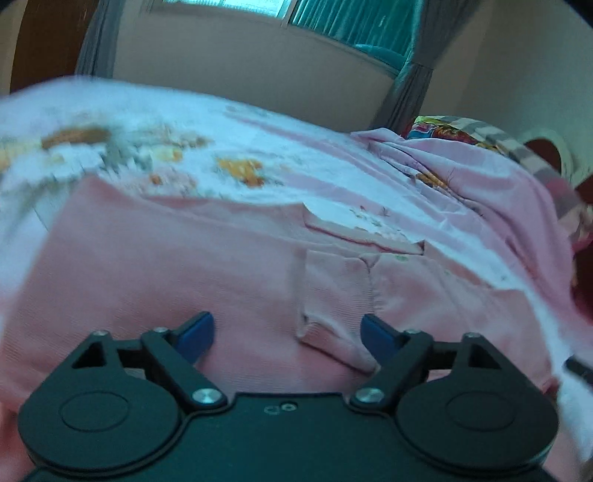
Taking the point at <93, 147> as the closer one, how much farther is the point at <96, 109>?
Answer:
12.9 centimeters.
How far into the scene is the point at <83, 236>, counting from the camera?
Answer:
14.5 centimeters.
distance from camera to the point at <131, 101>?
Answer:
49.1 centimeters.
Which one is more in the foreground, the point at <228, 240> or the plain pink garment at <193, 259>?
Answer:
The plain pink garment at <193, 259>.
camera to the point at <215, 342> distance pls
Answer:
13.7 centimeters.
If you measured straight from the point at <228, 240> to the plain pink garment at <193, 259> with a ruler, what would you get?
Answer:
3.8 centimeters.
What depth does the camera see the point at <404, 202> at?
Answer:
47.0 centimeters.
